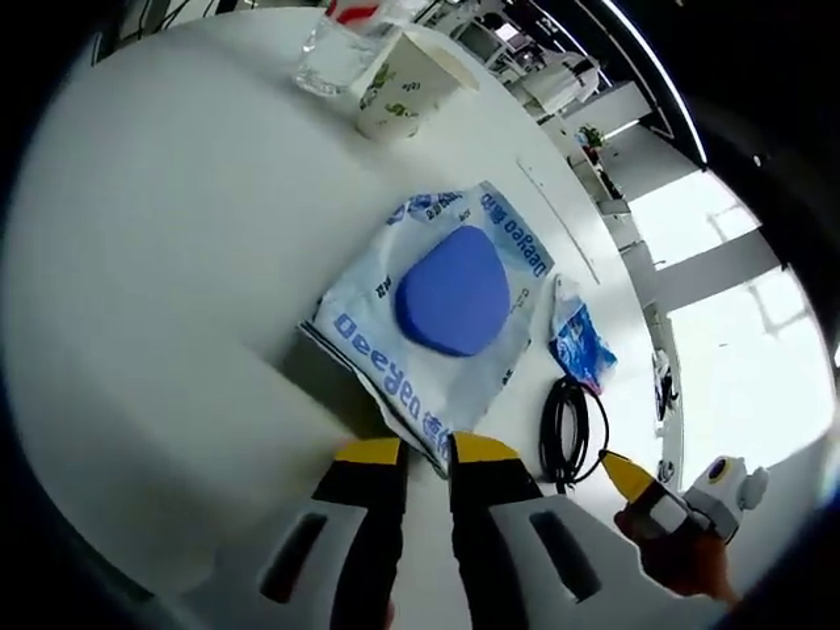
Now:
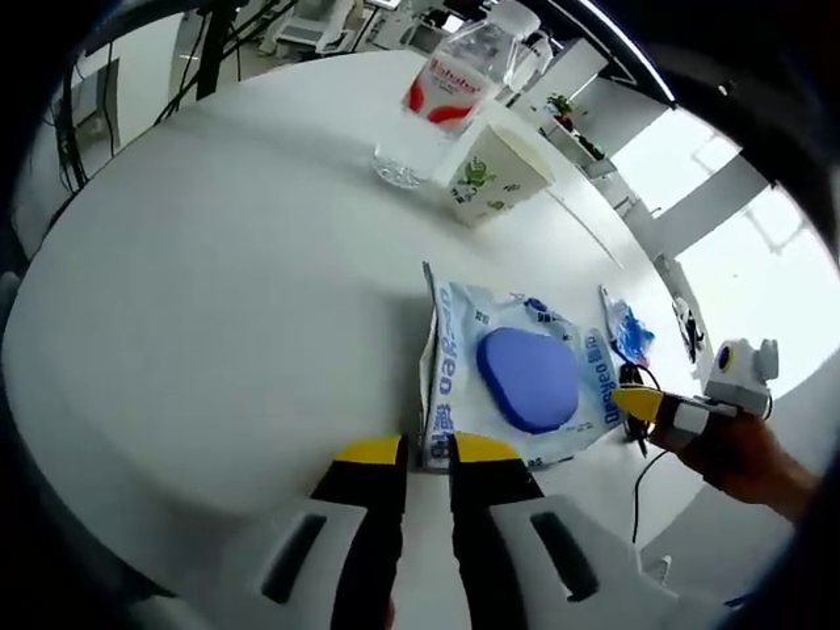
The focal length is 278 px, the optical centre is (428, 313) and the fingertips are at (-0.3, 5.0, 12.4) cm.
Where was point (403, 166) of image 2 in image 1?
[317, 71]
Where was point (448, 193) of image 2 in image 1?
[358, 102]
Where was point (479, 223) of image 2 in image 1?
[382, 135]
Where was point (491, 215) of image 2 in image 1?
[396, 127]
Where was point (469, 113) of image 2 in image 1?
[375, 13]
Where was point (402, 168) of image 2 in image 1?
[316, 74]
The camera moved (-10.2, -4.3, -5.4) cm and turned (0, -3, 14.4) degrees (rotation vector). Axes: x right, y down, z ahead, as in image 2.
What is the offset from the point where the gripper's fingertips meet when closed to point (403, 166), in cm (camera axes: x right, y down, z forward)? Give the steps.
Match in image 1: (317, 71)
Lens distortion: too large to triangulate
Depth ≈ 19.3 cm
Right of the camera ≈ -1.9 cm
Down from the camera ≈ -11.4 cm
Offset = (right, down, depth) − fingertips = (-1.9, -11.4, 19.3) − (-0.3, 5.0, 12.4) = (-1.6, -16.4, 6.9) cm
If I closed now, would that point be between the fingertips? no
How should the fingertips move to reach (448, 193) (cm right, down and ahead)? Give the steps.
Match in image 1: (358, 102)
Lens distortion: too large to triangulate
Depth ≈ 22.5 cm
Right of the camera ≈ 1.7 cm
Down from the camera ≈ -10.4 cm
Offset = (right, down, depth) − fingertips = (1.7, -10.4, 22.5) − (-0.3, 5.0, 12.4) = (2.0, -15.4, 10.1) cm
If I closed now, would that point be between the fingertips? no
